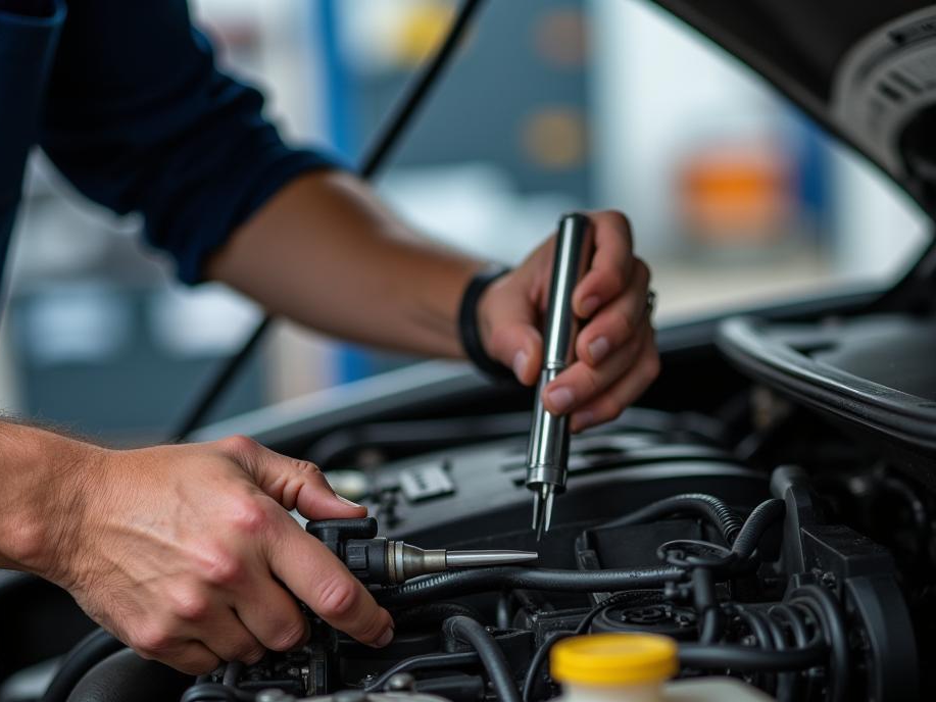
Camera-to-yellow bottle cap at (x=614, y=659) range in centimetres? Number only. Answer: 83.7
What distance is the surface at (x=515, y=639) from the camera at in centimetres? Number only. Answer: 113.7
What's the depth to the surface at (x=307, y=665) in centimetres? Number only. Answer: 113.8
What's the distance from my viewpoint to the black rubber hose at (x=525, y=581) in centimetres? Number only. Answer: 115.0
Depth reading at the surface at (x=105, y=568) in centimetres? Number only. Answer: 113.6
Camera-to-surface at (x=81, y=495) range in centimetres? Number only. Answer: 113.9
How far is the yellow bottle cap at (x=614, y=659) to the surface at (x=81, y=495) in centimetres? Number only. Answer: 41.3
